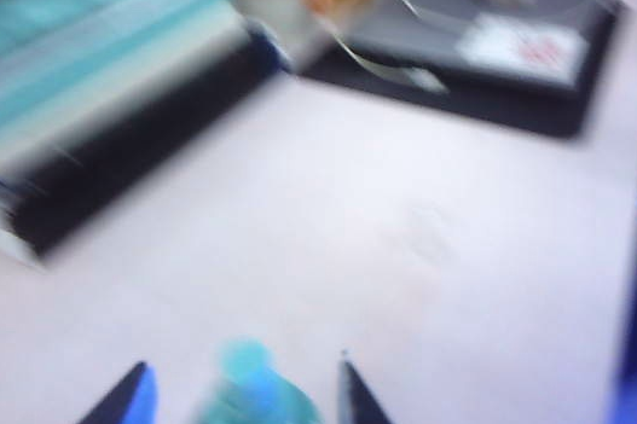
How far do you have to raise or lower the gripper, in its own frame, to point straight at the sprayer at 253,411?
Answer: Move the gripper 2.4 in down.
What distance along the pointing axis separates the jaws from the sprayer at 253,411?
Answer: 1.5 in from the fingertips.
